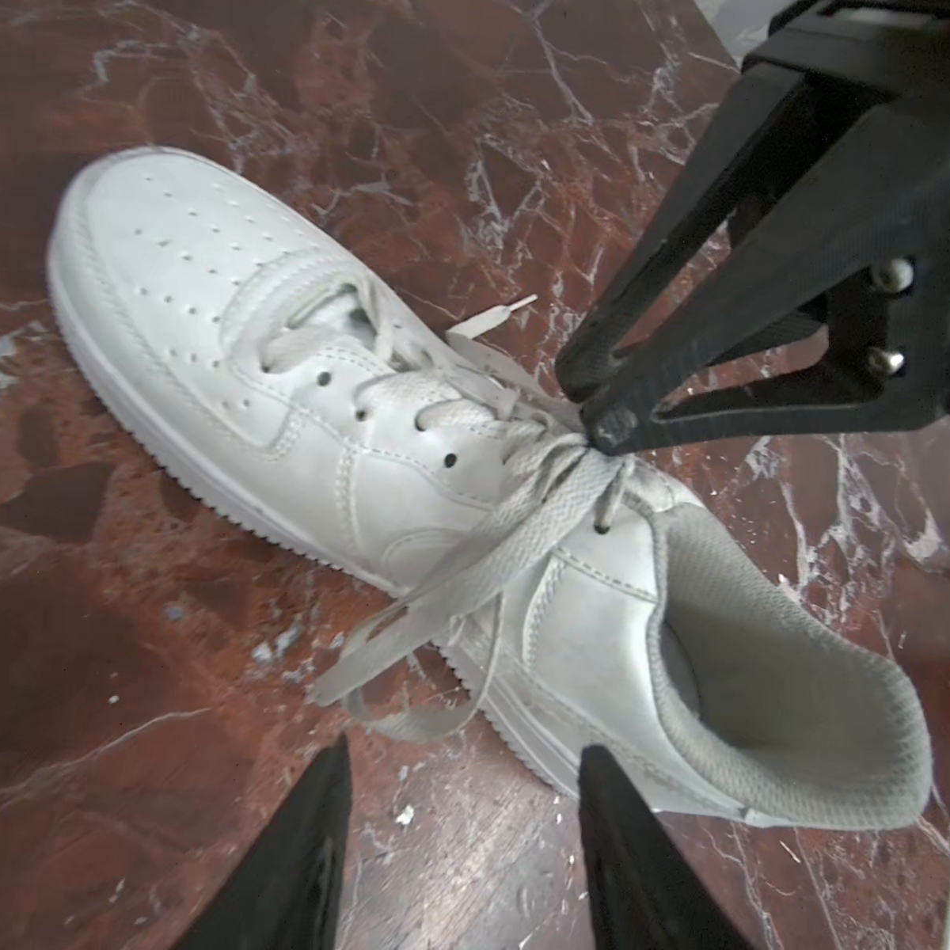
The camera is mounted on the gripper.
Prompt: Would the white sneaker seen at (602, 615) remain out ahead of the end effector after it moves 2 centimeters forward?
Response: Yes.

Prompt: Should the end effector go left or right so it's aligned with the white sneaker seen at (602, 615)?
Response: Looks like right.

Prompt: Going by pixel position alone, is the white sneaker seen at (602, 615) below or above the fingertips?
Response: In the shot, the white sneaker seen at (602, 615) is above the fingertips.

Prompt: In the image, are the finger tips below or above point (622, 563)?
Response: The finger tips appear below point (622, 563) in the image.

